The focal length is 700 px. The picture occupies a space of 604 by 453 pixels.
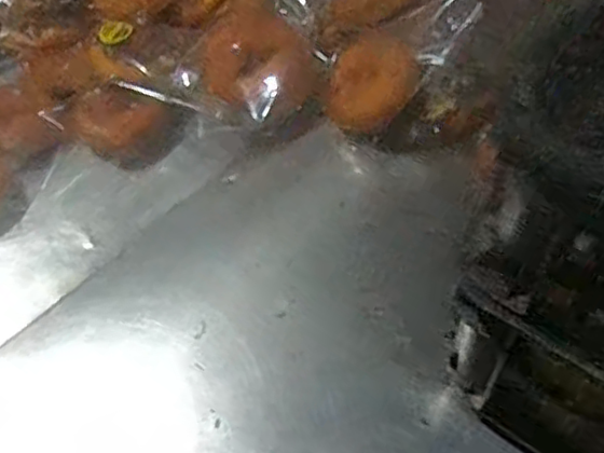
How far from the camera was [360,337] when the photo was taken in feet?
1.90

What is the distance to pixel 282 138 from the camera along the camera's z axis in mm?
735

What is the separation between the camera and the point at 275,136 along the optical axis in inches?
28.85

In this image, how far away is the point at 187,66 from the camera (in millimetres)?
694

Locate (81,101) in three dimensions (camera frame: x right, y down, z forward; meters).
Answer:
(-0.226, -0.128, 0.712)

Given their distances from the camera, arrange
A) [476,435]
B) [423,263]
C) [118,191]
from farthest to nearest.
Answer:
[118,191] → [423,263] → [476,435]

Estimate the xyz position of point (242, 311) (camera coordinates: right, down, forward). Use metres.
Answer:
(-0.051, 0.072, 0.599)

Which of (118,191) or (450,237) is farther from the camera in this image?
(118,191)

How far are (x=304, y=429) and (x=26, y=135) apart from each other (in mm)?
401

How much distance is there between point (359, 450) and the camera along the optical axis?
540 mm

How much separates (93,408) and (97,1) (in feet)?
1.44

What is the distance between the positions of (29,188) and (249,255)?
22.7cm

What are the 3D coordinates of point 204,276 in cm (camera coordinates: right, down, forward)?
(-8.7, 4.5, 62.3)

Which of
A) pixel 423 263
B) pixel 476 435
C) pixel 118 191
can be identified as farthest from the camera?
pixel 118 191

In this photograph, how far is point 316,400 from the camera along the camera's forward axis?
0.56 m

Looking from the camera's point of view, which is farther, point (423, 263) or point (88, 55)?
point (88, 55)

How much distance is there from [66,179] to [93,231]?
68 millimetres

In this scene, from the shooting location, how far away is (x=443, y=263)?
59.3cm

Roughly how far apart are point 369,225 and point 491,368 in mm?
175

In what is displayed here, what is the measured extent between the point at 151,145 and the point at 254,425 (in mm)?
308

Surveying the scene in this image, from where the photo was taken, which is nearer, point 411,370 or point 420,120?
point 411,370

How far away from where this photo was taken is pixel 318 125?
73.6cm

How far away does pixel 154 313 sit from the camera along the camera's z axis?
0.60 metres
